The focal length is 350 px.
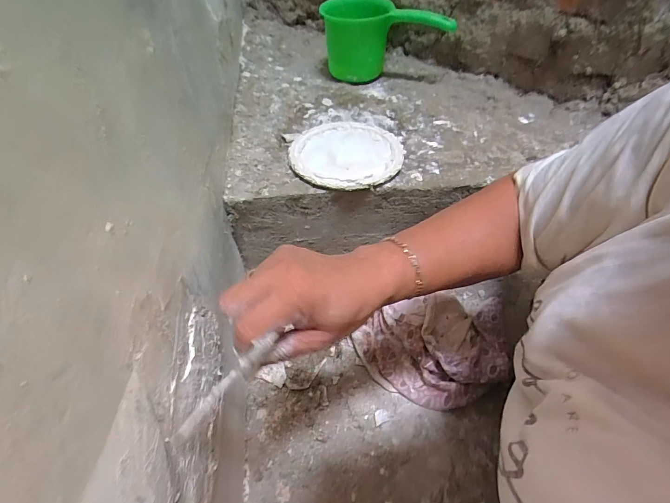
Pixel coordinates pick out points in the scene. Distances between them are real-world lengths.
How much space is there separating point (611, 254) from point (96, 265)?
1.033 feet

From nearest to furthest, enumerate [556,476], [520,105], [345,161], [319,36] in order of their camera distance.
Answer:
[556,476] → [345,161] → [520,105] → [319,36]

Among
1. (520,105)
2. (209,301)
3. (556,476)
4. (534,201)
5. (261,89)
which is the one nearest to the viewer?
(556,476)

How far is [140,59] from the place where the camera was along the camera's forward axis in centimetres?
26.8

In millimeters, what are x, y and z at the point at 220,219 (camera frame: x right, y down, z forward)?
(-151, -42, 454)

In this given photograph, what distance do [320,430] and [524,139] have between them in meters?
0.562

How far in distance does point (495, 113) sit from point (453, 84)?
0.104m

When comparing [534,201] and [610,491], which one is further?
[534,201]

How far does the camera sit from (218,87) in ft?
1.665

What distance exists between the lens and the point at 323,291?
0.244 metres

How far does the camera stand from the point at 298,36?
0.836 metres

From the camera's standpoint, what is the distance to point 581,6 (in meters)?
0.515

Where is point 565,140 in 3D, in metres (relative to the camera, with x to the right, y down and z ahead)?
(0.377, -0.181, 0.567)

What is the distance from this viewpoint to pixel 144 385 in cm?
23.3

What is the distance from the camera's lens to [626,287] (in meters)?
0.213

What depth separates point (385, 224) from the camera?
1.862 feet

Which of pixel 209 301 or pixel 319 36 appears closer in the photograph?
pixel 209 301

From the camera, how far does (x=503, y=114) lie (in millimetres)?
631

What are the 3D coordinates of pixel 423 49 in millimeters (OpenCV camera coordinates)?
(181, -413, 708)

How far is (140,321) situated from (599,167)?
1.124ft

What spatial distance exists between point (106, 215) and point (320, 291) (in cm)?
14.2

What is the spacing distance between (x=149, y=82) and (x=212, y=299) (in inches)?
8.20

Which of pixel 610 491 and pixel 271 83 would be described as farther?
pixel 271 83
